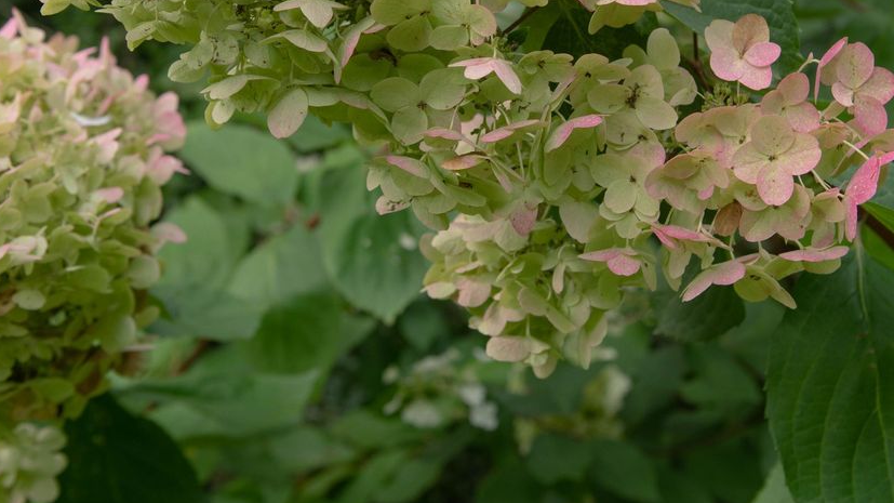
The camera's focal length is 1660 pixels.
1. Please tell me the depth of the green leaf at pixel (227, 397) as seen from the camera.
Close to 69.7cm.
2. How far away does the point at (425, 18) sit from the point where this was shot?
The point at (425, 18) sits about 47.4cm away.
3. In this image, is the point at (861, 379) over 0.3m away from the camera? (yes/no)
yes
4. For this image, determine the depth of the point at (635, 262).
Approximately 47.7cm.
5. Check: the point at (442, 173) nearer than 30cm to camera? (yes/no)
no
